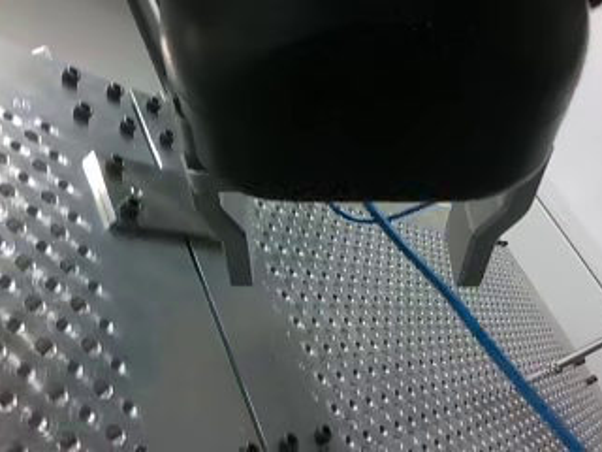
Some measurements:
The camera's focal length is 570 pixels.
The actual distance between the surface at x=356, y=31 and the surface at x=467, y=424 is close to 44.4 cm.
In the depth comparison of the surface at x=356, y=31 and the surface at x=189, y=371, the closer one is the surface at x=356, y=31.
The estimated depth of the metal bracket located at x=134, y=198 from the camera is 30.9 cm.
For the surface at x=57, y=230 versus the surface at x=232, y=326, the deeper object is the surface at x=232, y=326.
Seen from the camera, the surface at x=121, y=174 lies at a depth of 32.2 cm.
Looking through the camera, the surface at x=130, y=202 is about 30.8 cm away.
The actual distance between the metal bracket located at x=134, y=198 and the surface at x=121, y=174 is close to 2.2 cm.
